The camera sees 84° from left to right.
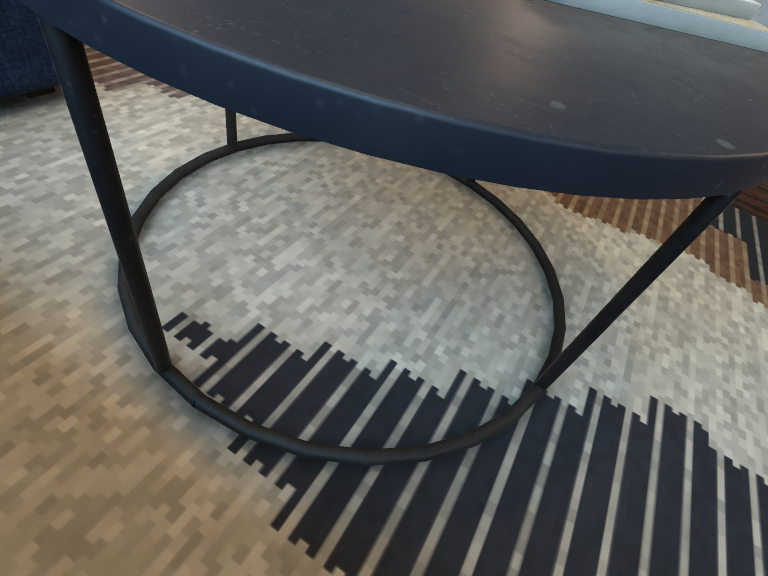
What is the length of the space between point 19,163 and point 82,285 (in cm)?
29.1

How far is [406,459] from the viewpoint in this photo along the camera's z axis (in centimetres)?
47.3

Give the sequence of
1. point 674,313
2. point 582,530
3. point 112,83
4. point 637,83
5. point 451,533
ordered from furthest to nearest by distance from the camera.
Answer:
1. point 112,83
2. point 674,313
3. point 582,530
4. point 451,533
5. point 637,83

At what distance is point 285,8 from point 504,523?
1.639 feet

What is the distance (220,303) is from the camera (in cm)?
57.6

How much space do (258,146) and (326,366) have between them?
50.1 centimetres

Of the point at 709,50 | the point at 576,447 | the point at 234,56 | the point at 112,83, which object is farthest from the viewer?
the point at 112,83

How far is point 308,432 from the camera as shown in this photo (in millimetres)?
485

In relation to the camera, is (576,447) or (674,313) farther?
(674,313)

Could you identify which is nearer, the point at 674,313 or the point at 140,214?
the point at 140,214

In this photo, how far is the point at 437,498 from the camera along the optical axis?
467mm

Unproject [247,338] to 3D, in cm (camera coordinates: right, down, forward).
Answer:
(-17.4, 6.5, 54.9)

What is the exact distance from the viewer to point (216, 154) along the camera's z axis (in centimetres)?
76.9

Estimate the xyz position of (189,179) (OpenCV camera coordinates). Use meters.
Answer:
(-0.331, -0.185, 0.730)

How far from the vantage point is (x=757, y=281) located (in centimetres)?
89.6

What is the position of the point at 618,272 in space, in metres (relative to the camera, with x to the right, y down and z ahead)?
(0.444, -0.029, 0.813)

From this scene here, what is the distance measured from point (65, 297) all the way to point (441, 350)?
0.487m

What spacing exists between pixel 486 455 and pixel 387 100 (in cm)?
45.5

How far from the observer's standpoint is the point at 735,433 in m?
0.614

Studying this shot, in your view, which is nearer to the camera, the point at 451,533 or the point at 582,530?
the point at 451,533

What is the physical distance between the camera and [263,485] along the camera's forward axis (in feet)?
1.439

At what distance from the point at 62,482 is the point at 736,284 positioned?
1137 millimetres

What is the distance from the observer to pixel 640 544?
0.480 m
